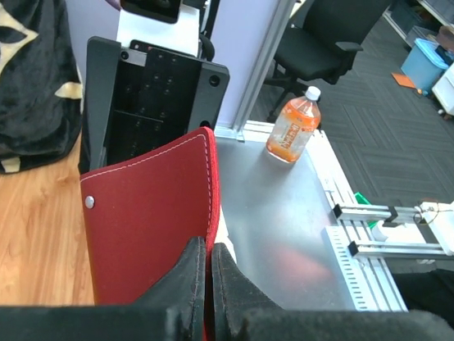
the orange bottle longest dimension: 202 mm
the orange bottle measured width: 91 mm
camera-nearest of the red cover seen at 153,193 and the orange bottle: The red cover
